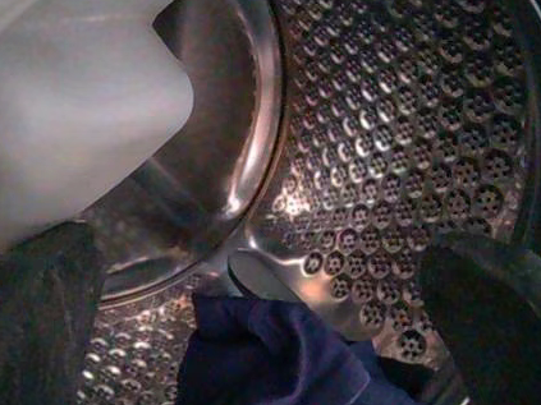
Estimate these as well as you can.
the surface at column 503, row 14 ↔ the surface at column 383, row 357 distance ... 25 cm
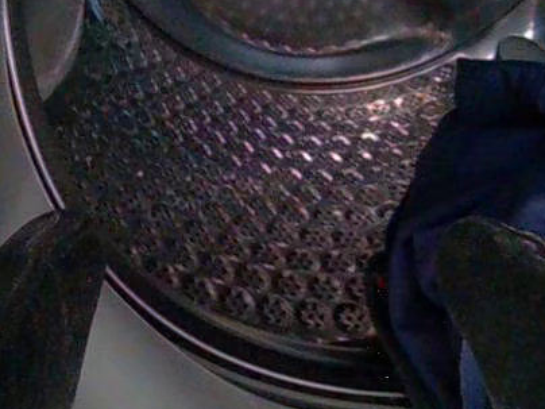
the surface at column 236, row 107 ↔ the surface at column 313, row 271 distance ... 20 cm
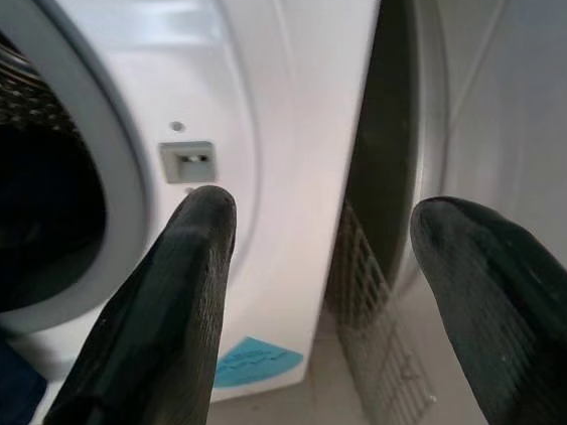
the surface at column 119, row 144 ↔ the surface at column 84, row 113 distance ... 2 cm
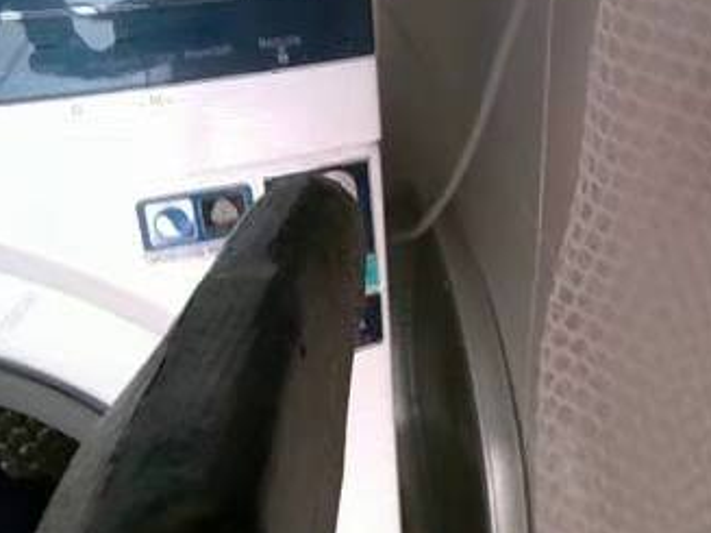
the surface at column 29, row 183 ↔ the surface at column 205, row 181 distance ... 7 cm
